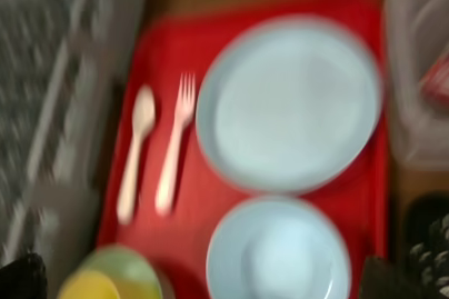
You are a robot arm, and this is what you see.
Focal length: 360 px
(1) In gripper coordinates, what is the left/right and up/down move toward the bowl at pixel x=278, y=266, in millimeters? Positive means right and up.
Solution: [70, -179]
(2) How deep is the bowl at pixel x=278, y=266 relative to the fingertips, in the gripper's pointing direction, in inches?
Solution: 7.4
